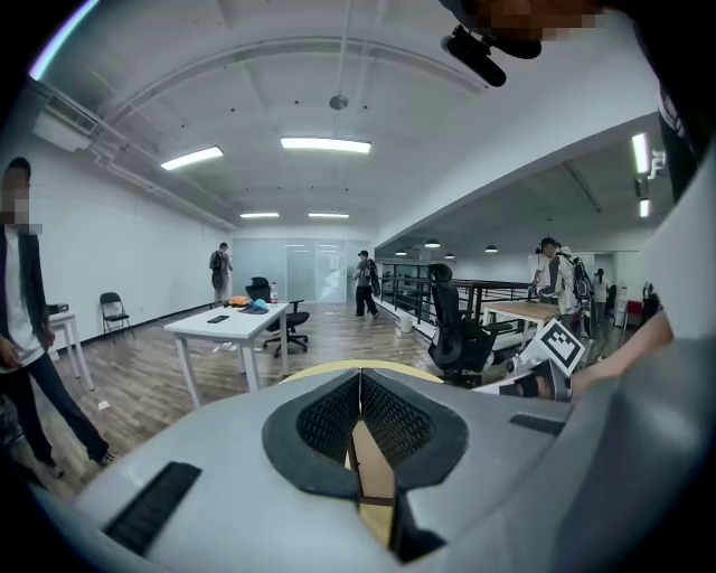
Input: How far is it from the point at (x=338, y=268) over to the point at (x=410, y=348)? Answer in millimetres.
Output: 4496
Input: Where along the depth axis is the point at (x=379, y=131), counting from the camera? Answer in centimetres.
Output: 246.5
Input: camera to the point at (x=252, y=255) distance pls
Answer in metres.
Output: 5.613
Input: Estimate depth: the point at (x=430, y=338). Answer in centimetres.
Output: 273.8
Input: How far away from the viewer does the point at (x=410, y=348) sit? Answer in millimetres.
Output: 2426
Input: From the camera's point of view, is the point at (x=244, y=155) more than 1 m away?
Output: yep
